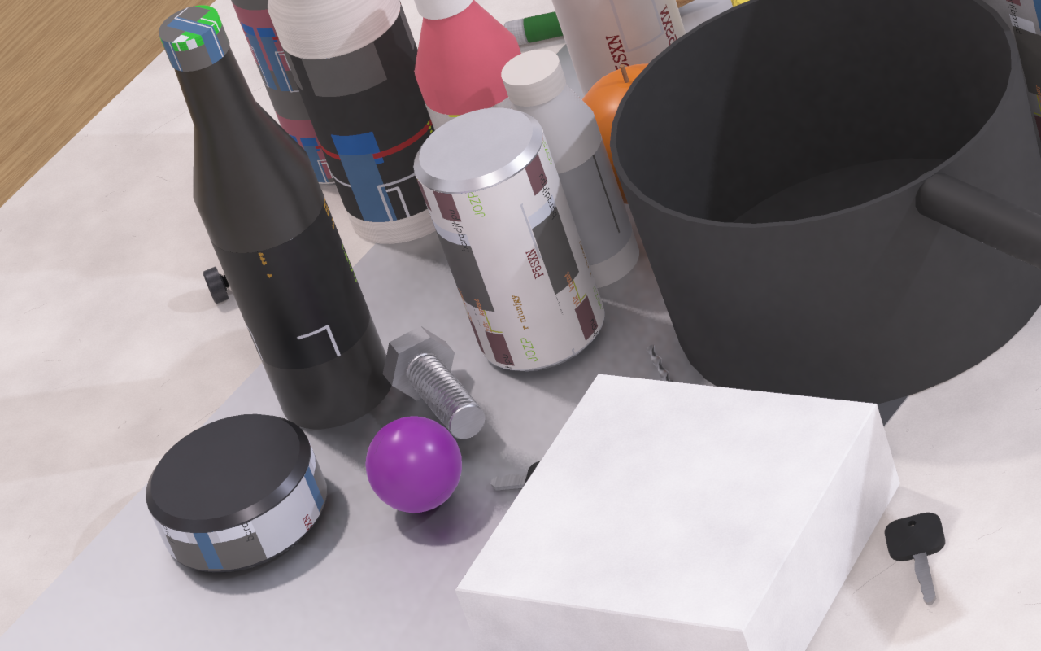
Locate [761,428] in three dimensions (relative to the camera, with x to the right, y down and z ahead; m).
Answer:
(0.110, 0.047, 1.687)

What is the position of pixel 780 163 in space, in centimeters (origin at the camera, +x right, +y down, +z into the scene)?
(13.4, -8.3, 189.8)

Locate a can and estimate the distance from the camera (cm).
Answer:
[236, 493], 178.6 cm

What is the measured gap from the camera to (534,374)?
1851 millimetres

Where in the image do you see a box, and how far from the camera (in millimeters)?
(683, 522), 1651 millimeters

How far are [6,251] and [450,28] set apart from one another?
0.351 meters

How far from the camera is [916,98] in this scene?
1.869 meters

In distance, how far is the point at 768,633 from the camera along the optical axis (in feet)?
5.266

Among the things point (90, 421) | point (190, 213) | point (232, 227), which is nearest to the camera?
point (232, 227)

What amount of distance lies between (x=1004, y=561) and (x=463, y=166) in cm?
33.6

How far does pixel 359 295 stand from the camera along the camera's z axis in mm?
1847

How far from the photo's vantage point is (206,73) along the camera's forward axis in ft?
5.752

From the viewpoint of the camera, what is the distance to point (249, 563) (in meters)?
1.788

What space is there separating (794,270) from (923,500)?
0.121 meters

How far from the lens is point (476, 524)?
1.772 m

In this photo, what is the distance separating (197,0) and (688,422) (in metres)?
2.530

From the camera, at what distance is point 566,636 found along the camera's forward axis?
1.645 metres

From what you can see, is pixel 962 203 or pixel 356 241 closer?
pixel 962 203
